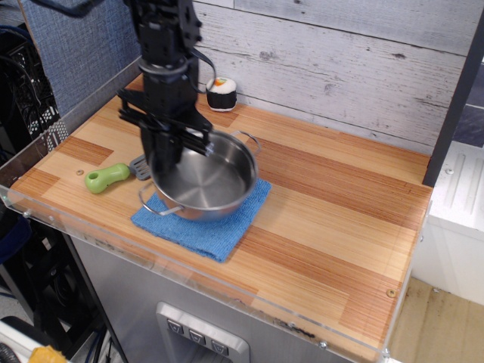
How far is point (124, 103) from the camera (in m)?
0.435
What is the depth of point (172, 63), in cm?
37.4
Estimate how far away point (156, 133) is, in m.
0.429
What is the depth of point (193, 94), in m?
0.423
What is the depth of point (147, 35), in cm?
36.5
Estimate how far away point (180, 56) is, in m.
0.386
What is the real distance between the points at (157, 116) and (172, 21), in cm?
8.3
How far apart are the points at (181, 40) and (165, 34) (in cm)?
1.4
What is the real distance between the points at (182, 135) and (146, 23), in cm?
10.1
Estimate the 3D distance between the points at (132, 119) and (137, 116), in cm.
0.7
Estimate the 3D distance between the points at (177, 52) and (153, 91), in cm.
4.0
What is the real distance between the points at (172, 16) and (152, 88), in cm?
6.2
